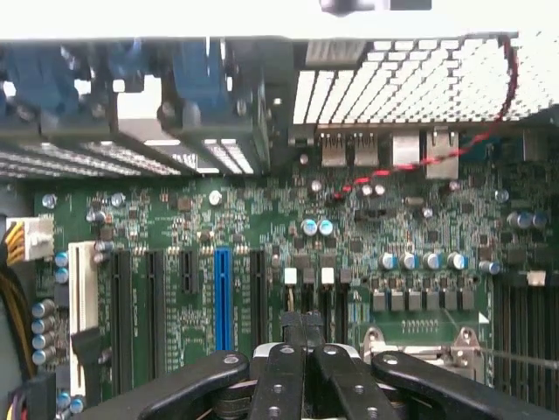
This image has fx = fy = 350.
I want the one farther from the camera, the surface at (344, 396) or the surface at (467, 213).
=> the surface at (467, 213)
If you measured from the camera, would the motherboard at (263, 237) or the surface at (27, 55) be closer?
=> the surface at (27, 55)
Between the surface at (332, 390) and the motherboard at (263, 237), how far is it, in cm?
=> 12.7 cm
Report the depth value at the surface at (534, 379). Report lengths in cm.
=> 20.4 cm
